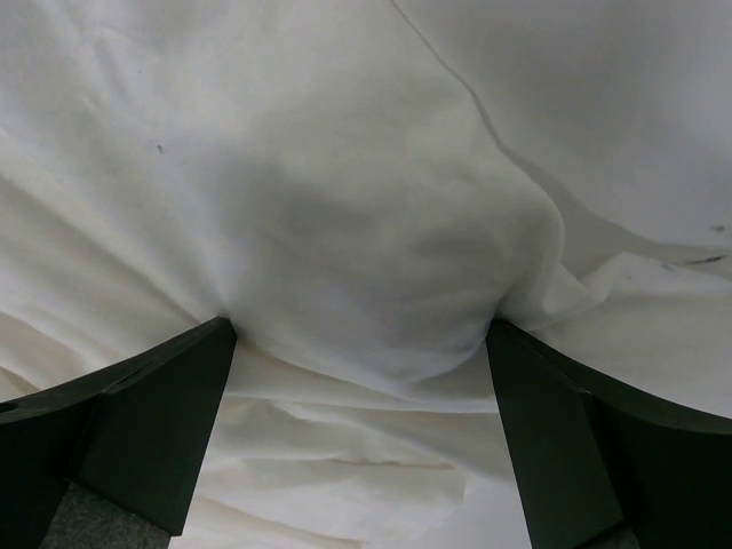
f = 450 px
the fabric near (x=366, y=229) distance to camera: 12 centimetres
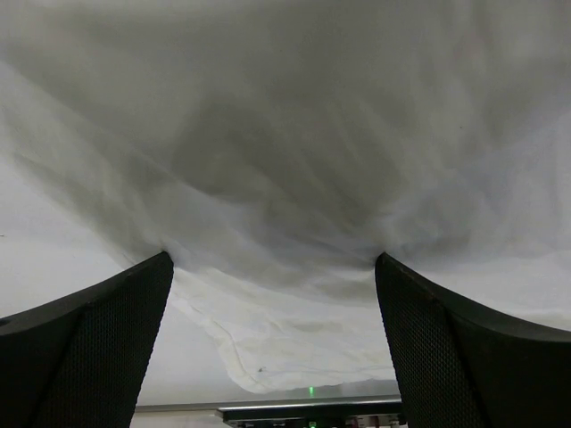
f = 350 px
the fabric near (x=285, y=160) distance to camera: 10 centimetres
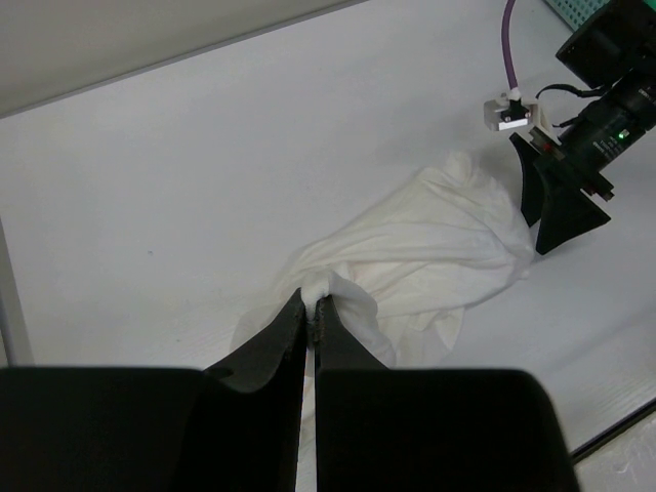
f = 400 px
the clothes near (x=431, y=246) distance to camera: 46 centimetres
